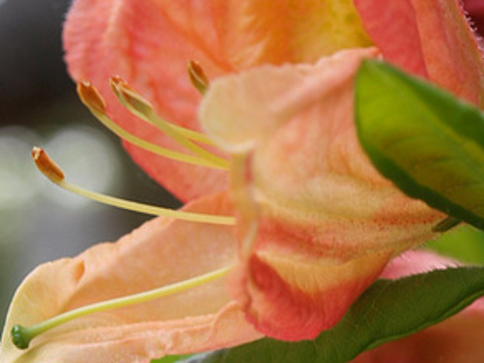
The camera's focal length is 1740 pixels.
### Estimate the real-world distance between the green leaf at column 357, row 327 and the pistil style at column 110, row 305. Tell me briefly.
Just about 0.8 in.

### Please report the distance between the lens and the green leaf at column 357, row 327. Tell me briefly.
Estimated at 5.2 in.

